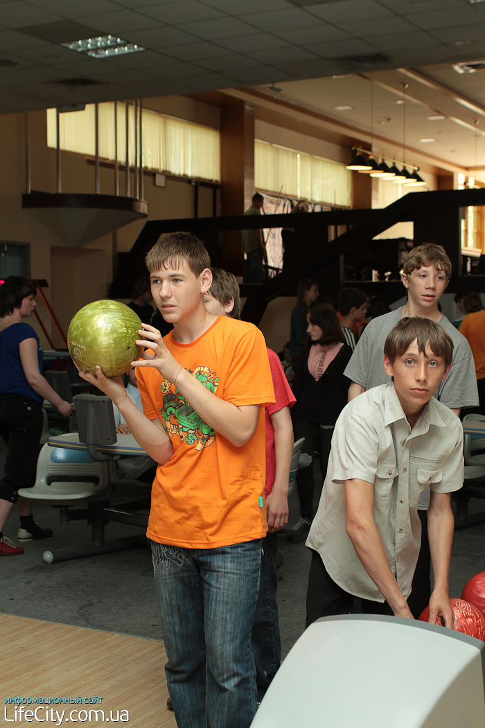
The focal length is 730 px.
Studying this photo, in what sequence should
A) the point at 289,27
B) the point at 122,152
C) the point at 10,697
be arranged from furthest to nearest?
the point at 122,152, the point at 289,27, the point at 10,697

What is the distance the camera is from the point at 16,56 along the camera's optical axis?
23.8 ft

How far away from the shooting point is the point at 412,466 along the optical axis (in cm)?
193

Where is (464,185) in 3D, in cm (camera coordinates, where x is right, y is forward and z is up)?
(622, 2033, 500)

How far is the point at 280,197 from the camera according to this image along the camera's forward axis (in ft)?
52.4

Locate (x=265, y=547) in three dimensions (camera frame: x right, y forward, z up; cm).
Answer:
(8, 245, -62)

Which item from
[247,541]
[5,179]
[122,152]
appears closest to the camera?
[247,541]

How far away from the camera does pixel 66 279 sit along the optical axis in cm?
1206

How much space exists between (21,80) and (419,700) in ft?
27.4

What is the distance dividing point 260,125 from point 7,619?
43.6ft

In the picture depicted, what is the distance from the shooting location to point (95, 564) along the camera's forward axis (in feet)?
13.9

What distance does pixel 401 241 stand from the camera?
11.4 meters

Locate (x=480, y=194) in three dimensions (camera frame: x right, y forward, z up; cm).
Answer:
(275, 839, 196)

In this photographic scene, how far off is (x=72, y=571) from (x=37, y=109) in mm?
7105

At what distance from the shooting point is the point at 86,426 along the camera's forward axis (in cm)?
387

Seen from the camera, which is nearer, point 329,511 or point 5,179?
point 329,511

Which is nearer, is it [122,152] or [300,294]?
[300,294]

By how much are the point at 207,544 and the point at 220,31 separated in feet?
19.5

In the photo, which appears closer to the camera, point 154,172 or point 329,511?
point 329,511

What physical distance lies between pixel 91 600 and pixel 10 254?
309 inches

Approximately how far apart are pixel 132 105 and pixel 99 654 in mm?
11015

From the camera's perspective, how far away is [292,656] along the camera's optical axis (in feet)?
4.05

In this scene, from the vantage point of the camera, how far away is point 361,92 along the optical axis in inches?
532
